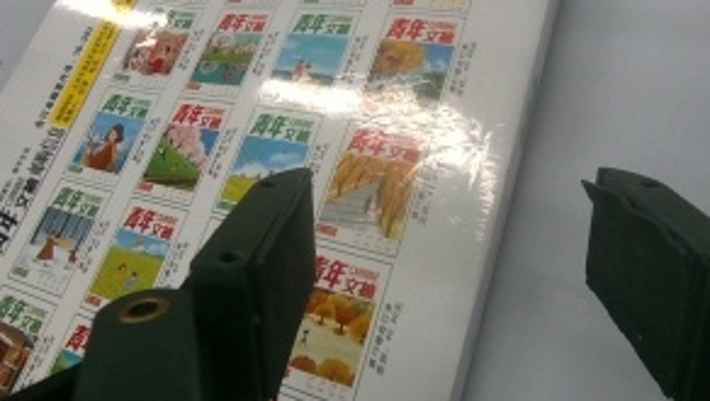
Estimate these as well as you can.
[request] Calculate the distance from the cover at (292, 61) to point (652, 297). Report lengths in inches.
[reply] 5.5 inches or so.
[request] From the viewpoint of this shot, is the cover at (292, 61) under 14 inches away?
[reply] Yep.
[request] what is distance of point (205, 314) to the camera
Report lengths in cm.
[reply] Its depth is about 6.5 centimetres.
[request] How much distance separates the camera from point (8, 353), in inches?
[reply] The camera is 7.3 inches from point (8, 353).
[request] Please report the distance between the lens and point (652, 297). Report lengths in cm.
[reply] About 6.8 centimetres from the camera.
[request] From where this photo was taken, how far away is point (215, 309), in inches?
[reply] The camera is 2.6 inches from point (215, 309).
